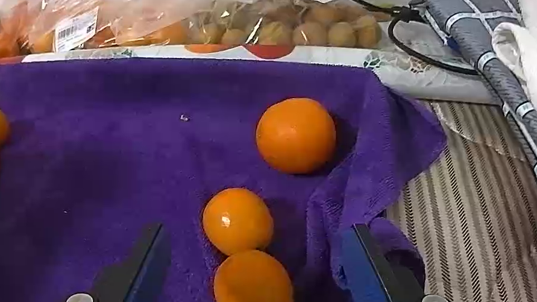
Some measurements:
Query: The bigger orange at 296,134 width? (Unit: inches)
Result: approximately 1.7 in
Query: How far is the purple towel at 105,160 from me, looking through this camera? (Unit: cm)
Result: approximately 22.5 cm
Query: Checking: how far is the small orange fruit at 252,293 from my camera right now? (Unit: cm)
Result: approximately 13.2 cm
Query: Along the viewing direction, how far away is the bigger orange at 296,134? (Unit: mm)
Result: approximately 185 mm
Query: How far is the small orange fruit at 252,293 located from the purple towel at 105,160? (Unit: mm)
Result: approximately 140 mm
